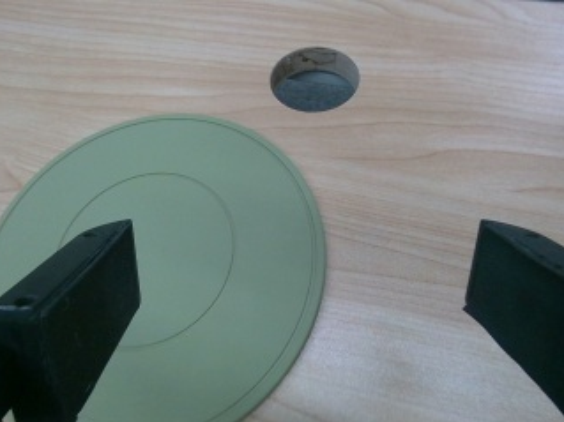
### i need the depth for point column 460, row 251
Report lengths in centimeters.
16.5

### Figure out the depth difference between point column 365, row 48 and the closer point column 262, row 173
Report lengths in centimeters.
3.5

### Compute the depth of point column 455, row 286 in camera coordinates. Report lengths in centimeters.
15.9

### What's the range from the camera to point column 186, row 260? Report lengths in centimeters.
17.2

